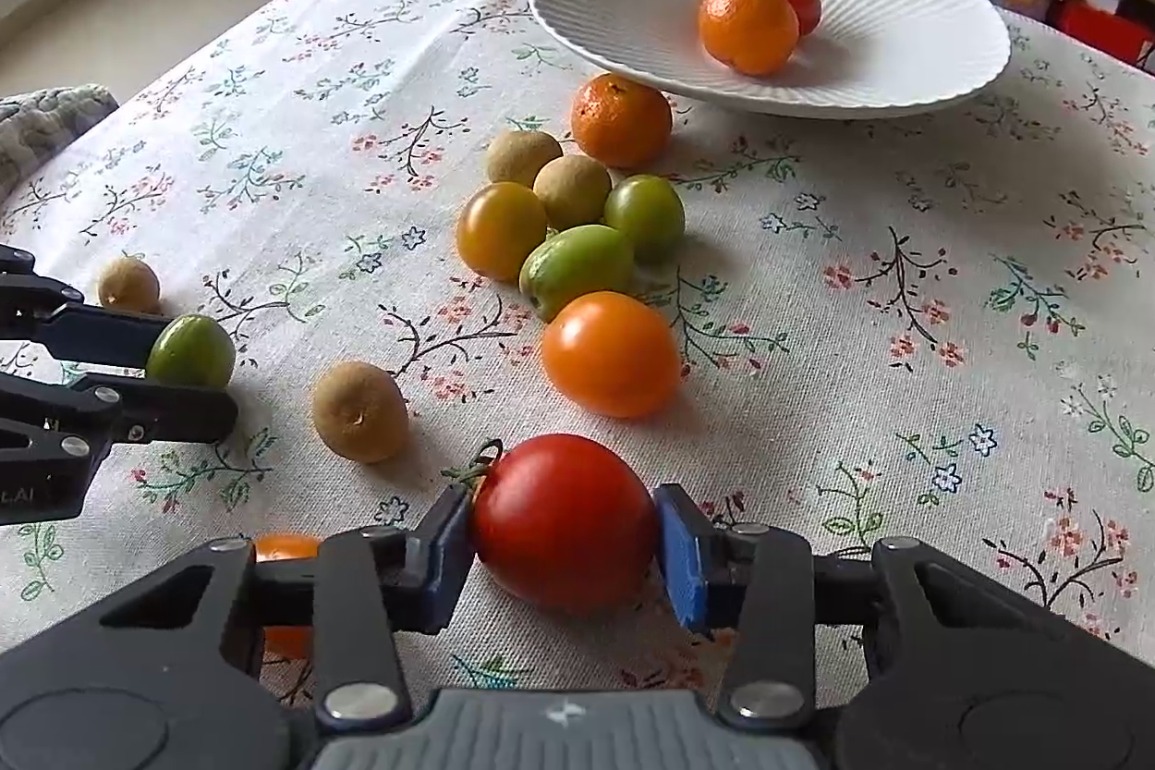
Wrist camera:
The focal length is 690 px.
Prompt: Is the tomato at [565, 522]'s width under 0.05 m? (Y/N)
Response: Y.

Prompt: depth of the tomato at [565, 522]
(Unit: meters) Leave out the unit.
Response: 0.121

